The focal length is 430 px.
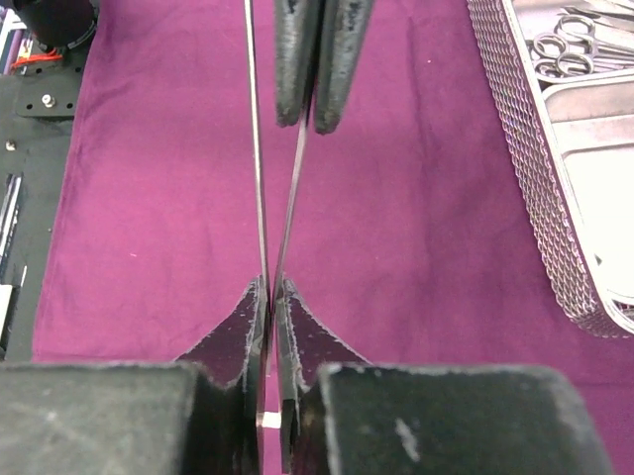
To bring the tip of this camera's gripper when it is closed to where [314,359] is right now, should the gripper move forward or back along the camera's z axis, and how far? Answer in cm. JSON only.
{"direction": "back", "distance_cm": 6.9}

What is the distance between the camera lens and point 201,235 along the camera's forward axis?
338 mm

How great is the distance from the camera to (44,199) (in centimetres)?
34.8

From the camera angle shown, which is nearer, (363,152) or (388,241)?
(388,241)

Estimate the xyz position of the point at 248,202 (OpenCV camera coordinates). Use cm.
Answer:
(-5.7, -2.9, 34.7)

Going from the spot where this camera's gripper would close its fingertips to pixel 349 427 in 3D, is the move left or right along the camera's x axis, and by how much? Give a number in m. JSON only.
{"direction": "right", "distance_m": 0.018}

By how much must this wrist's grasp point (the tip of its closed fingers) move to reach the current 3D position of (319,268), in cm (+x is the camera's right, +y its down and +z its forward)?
(1.7, 0.7, 18.0)

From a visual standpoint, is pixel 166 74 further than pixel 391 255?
Yes

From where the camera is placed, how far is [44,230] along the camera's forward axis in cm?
33.9

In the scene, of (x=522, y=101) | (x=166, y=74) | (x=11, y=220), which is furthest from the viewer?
(x=166, y=74)

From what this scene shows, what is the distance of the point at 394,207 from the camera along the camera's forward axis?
343 mm

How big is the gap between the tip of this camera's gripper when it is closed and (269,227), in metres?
0.194

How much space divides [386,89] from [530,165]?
132mm

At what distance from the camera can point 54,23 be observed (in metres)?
0.358

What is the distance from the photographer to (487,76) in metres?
0.375

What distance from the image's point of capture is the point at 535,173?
0.315m

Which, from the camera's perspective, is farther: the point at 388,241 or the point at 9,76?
the point at 9,76

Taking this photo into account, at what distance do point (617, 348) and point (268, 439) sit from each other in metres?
0.247

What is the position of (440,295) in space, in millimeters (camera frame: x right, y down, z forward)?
(89, 42, 322)

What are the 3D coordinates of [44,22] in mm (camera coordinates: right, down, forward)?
(-240, -190, 353)

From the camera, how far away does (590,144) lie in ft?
1.159

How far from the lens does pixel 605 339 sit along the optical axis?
1.025 ft

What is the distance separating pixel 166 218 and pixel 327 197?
0.435 ft

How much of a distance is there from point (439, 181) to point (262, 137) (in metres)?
0.150

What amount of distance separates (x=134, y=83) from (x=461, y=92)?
0.956ft

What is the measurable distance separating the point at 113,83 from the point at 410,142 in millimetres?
274

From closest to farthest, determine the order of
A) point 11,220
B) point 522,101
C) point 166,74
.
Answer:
point 522,101
point 11,220
point 166,74
